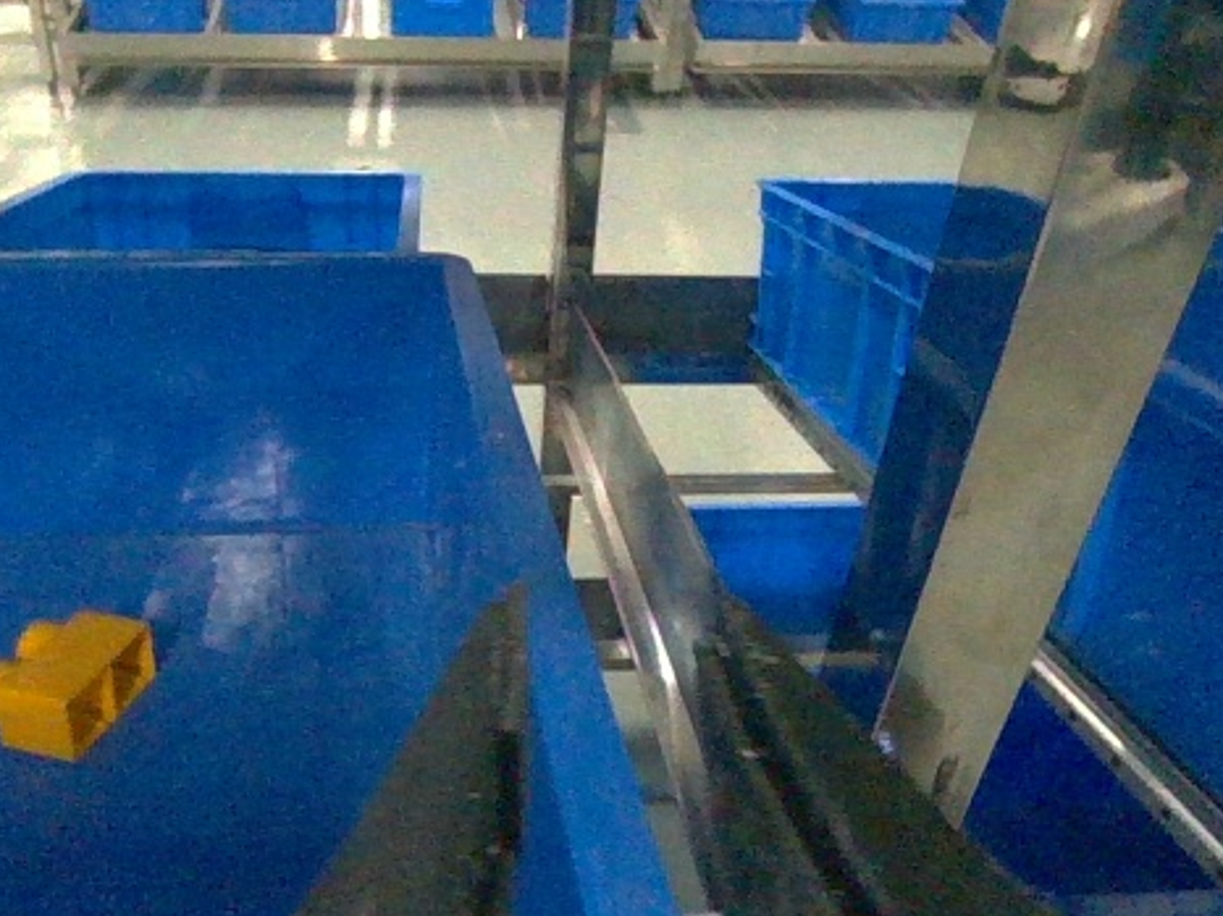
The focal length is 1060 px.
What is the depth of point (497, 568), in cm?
32.0
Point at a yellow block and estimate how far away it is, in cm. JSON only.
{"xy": [66, 681], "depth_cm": 45.2}
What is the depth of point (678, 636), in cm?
56.7
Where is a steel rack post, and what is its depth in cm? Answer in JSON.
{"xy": [1043, 279], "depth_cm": 21.6}
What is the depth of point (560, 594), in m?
0.284
